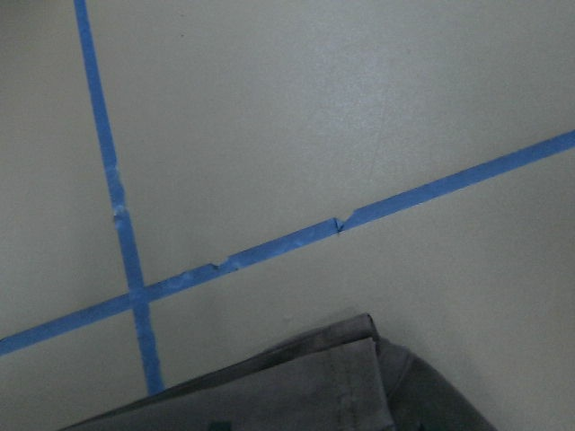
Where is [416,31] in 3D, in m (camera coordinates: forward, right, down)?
(0.289, 0.089, -0.127)

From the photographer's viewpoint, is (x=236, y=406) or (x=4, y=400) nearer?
(x=236, y=406)

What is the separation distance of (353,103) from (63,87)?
0.720ft

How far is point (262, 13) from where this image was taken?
314mm

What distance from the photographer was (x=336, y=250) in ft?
0.789

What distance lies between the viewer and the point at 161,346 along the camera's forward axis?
235 millimetres

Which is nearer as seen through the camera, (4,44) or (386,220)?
(386,220)

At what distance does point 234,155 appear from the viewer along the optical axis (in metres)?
0.273

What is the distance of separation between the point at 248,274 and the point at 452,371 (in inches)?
4.71

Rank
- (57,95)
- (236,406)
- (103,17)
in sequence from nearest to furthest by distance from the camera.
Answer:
1. (236,406)
2. (57,95)
3. (103,17)

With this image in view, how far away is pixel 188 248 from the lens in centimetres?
25.3

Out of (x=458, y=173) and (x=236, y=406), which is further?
(x=458, y=173)

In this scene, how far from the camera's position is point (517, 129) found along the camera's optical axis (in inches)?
9.95

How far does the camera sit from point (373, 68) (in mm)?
283

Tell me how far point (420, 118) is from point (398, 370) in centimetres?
15.3

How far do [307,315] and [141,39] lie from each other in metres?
0.247

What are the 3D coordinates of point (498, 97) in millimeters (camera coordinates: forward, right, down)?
(263, 133, -74)

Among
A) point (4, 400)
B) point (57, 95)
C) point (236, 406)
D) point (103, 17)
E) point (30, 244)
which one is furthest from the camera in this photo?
point (103, 17)

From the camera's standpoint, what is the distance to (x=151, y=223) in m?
0.263

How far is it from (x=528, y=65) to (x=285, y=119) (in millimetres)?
161

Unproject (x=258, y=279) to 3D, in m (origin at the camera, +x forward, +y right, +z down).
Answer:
(0.241, -0.018, 0.038)

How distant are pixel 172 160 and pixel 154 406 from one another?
0.492 ft

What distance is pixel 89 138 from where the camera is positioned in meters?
0.295
